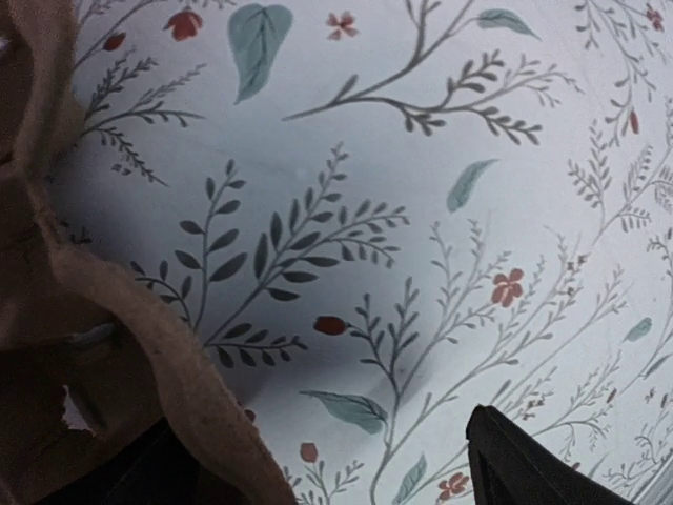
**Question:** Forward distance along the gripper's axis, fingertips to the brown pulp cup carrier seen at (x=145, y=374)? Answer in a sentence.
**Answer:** The forward distance from the fingertips along the gripper's pointing direction to the brown pulp cup carrier seen at (x=145, y=374) is 1.1cm.

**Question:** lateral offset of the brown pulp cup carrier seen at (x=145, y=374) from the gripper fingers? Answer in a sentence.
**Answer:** Measured sideways from the fingers, the position of the brown pulp cup carrier seen at (x=145, y=374) is 6.1cm left.

